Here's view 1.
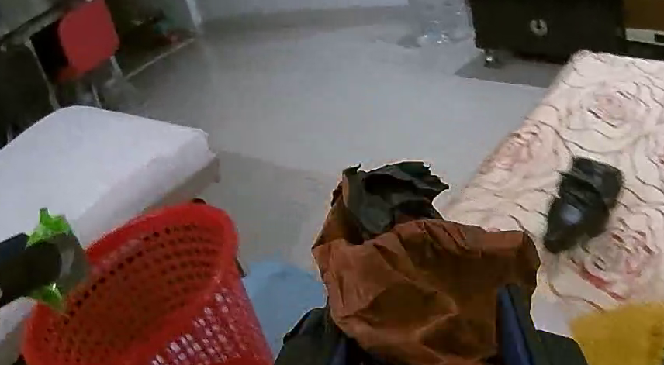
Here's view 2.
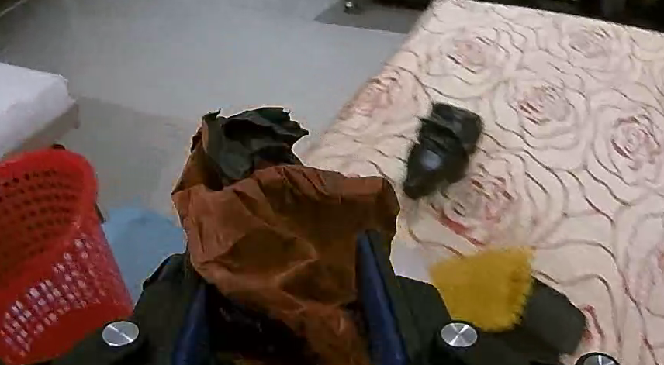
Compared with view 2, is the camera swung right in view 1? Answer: no
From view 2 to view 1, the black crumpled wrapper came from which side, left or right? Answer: left
